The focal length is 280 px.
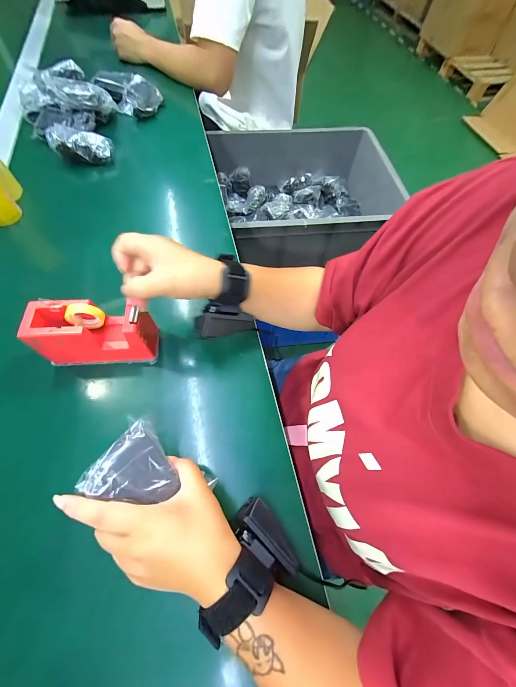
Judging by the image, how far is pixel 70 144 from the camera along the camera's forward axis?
532 mm

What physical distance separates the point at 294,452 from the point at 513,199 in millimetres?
352

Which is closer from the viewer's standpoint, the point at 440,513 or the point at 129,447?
the point at 440,513

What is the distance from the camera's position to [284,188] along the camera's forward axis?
92.3 cm

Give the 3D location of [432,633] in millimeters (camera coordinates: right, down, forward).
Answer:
(118, 197, 188)

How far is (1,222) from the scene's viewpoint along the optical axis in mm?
475

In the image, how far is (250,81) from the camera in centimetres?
81.4

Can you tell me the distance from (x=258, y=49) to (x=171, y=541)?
1037mm

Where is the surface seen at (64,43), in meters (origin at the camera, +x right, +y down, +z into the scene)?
(-0.667, -1.035, 0.956)

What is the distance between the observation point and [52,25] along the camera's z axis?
0.903 metres

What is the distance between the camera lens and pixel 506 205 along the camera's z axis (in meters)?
0.183

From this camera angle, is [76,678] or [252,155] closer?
[76,678]

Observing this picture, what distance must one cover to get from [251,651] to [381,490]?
147 mm

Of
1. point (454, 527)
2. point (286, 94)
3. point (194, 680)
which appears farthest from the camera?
point (286, 94)

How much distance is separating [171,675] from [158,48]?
1166mm

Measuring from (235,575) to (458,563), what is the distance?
0.151 metres

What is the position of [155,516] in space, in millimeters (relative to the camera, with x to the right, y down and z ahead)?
(-79, 134, 215)

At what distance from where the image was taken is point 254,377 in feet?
1.258

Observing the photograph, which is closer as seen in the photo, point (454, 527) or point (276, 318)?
point (454, 527)

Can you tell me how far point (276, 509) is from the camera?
31.9 centimetres

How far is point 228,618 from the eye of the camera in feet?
0.660

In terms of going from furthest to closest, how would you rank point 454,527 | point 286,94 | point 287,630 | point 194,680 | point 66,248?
1. point 286,94
2. point 66,248
3. point 194,680
4. point 287,630
5. point 454,527

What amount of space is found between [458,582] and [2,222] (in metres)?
0.726
